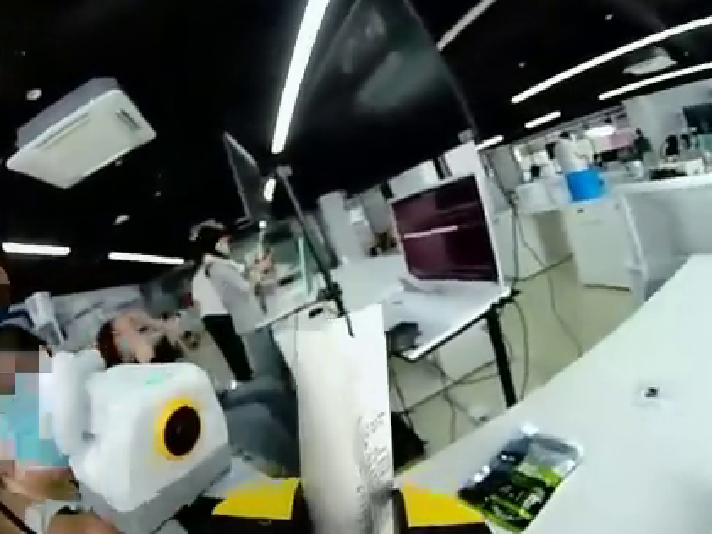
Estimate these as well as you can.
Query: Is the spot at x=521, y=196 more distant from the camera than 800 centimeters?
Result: No
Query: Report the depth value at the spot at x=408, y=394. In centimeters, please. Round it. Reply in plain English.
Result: The distance from the camera to the spot at x=408, y=394 is 209 centimeters.
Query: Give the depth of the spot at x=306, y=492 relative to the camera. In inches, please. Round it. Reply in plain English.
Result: The distance between the lens and the spot at x=306, y=492 is 4 inches.
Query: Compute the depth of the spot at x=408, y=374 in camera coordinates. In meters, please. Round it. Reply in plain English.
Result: The spot at x=408, y=374 lies at roughly 2.32 meters from the camera.
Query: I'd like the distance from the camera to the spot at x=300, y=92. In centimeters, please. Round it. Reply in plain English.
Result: From the viewpoint of this photo, the spot at x=300, y=92 is 306 centimeters away.
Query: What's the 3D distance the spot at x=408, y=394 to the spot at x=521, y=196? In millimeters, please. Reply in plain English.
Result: The real-world distance between the spot at x=408, y=394 and the spot at x=521, y=196 is approximately 2331 millimeters.
